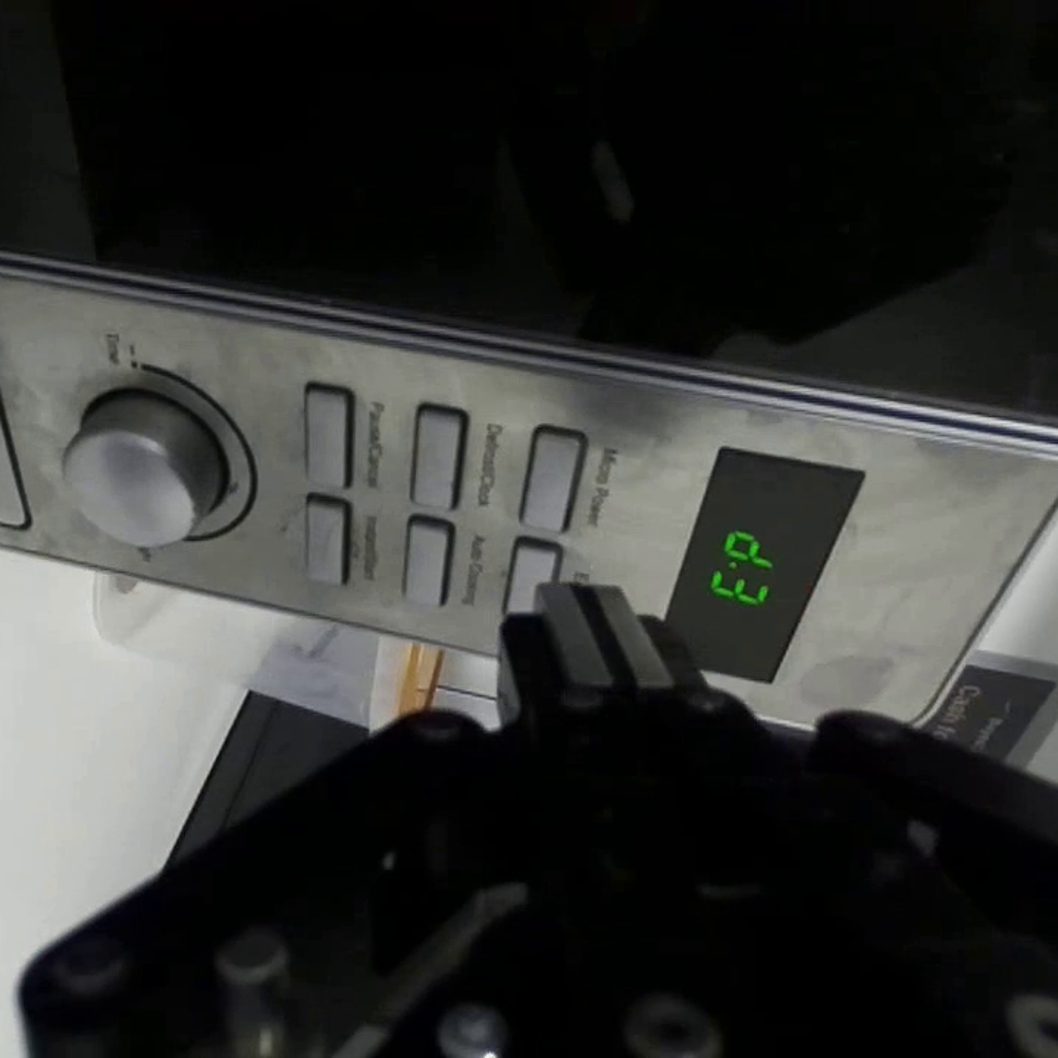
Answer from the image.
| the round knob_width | 3.0 cm |
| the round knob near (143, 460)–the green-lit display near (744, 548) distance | 11.4 cm |
